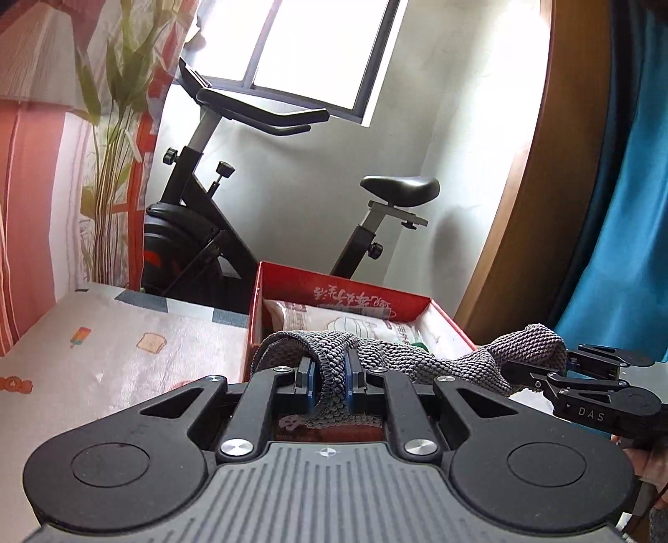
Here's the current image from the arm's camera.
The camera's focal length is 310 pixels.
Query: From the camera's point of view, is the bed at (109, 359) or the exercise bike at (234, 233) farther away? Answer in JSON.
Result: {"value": "exercise bike"}
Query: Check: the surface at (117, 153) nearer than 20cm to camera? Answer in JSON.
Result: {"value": false}
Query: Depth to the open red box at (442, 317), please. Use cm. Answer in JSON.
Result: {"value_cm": 49.7}
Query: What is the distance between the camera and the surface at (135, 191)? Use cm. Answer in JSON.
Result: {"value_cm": 61.9}
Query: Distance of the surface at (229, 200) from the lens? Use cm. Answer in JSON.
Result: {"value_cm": 113.7}
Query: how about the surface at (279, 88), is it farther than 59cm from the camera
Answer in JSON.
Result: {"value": true}
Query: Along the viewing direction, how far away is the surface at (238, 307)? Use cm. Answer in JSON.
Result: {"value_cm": 100.3}
